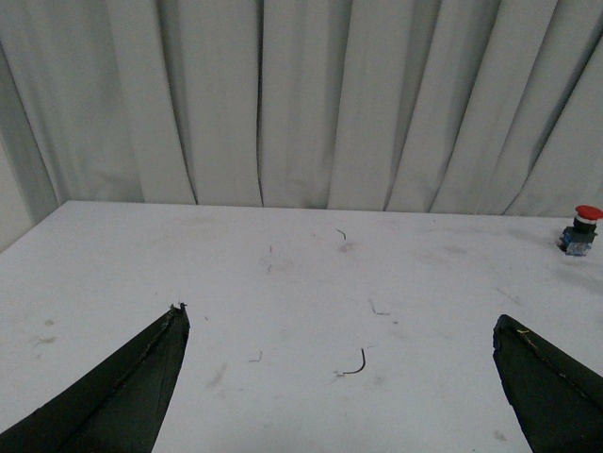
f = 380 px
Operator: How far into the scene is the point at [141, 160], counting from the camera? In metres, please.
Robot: About 0.64 metres.
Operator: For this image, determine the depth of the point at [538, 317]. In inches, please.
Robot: About 19 inches.
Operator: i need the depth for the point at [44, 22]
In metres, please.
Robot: About 0.52 metres.
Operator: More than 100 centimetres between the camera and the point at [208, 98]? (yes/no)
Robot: No.
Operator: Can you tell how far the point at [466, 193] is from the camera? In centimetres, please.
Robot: About 68 centimetres.
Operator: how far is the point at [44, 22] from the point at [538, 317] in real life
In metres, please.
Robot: About 0.78 metres.
